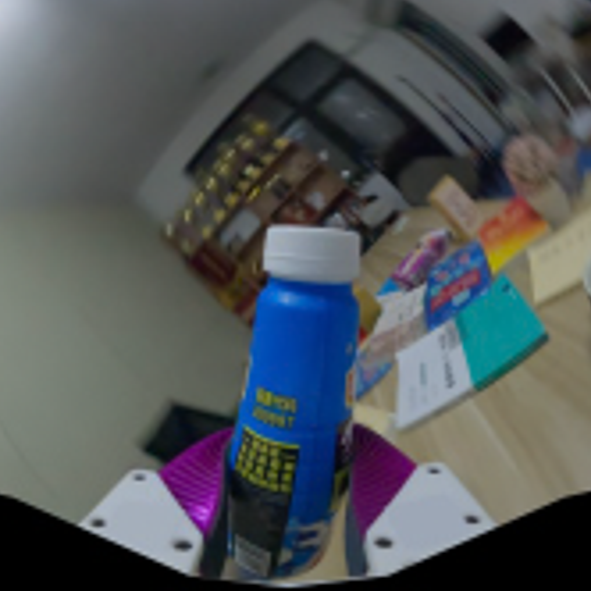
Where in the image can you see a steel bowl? This image doesn't seem to have a steel bowl in it.
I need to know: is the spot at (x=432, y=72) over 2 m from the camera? Yes.
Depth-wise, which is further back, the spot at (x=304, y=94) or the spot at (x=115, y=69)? The spot at (x=304, y=94).
